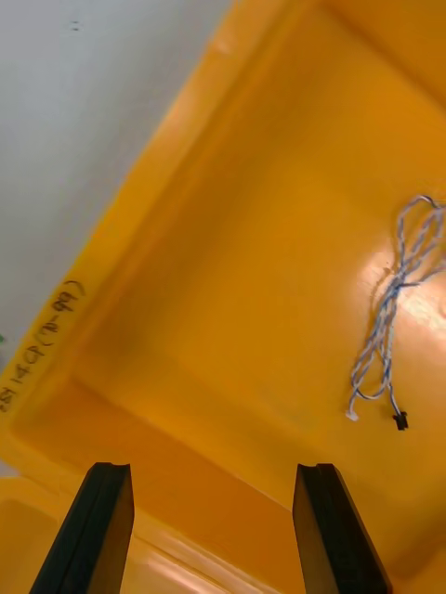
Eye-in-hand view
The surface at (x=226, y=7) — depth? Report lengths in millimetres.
From the lens, the surface at (x=226, y=7) is about 196 mm away.
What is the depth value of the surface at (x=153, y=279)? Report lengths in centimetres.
Along the camera's viewing axis, the surface at (x=153, y=279) is 22.9 cm out.
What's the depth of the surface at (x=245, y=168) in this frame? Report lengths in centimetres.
Seen from the camera, the surface at (x=245, y=168) lies at a depth of 21.4 cm.
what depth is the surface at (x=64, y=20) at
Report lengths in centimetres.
The estimated depth of the surface at (x=64, y=20) from the camera is 19.8 cm.
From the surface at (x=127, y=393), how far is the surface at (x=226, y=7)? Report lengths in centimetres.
A straight line from the surface at (x=127, y=393) to the surface at (x=226, y=7) would be 23.7 cm long.
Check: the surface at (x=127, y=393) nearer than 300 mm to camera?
yep
